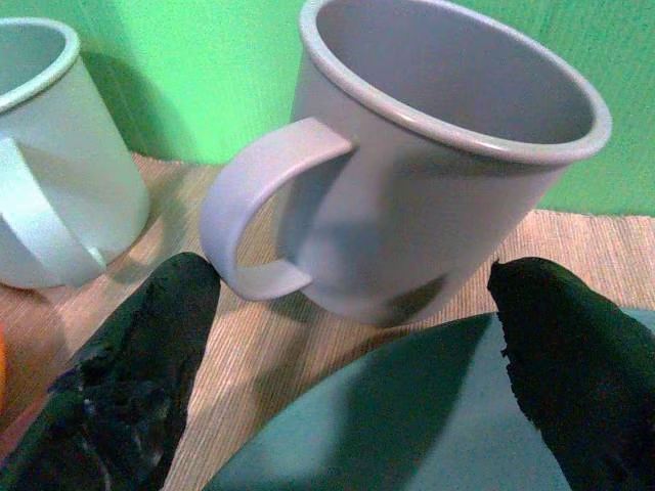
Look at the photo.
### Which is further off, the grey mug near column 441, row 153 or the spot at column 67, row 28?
The spot at column 67, row 28

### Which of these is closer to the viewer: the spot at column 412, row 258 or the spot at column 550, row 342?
The spot at column 550, row 342

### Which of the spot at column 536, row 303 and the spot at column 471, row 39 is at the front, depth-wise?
The spot at column 536, row 303

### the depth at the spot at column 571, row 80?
11.1 cm

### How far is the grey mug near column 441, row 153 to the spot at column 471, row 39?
7.0 cm

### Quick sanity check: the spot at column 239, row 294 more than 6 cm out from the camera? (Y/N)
Y

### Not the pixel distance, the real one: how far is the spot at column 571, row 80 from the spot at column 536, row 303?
6.7 cm

